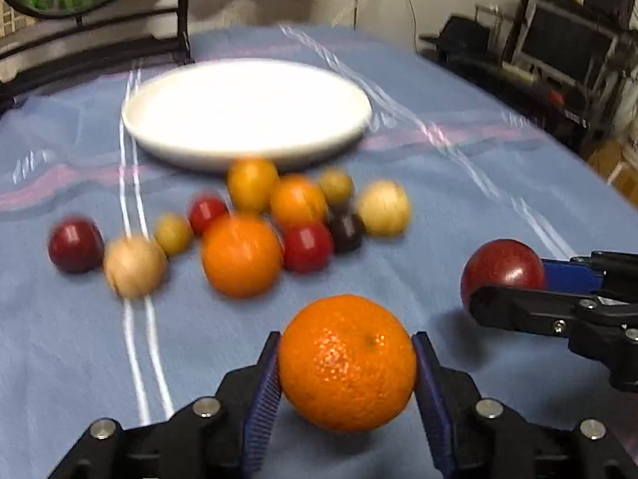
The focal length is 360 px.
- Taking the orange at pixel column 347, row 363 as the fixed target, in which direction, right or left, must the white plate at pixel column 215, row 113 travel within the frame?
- Right
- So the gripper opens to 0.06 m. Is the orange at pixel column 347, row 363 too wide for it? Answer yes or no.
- No
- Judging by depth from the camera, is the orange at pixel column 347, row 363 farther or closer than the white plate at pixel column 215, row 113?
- Closer
